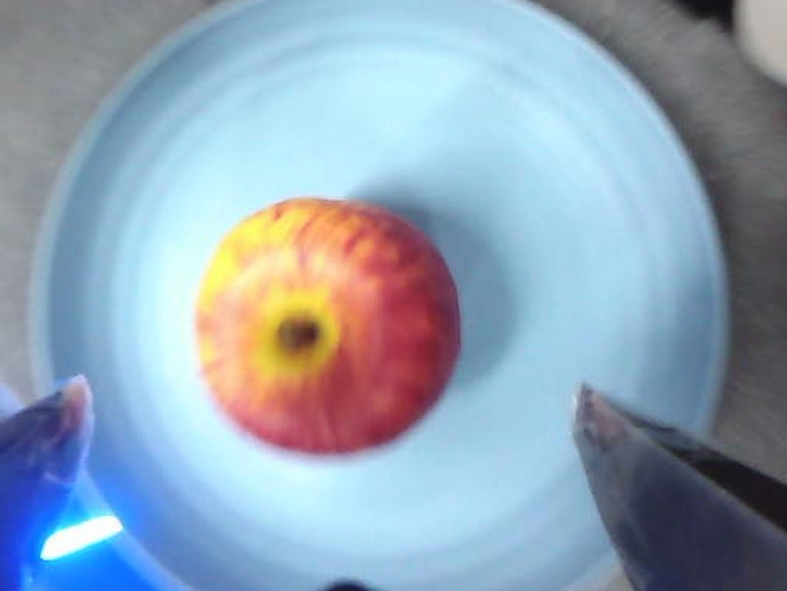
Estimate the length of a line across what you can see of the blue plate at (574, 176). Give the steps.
Physical size ≈ 20.1 cm
Edges: (189, 581), (572, 26)
Size in pixels = √((572 - 189)² + (581 - 26)²) = 674 px
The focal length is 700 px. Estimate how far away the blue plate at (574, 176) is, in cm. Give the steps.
Depth = focal length × physical size / size in pixels = 700 × 20.1 / 674 = 20.9 cm
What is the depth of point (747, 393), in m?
0.210
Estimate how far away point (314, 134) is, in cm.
22.9
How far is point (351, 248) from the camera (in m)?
0.158
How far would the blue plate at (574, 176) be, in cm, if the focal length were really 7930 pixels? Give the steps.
Depth = focal length × physical size / size in pixels = 7930 × 20.1 / 674 = 236.5 cm
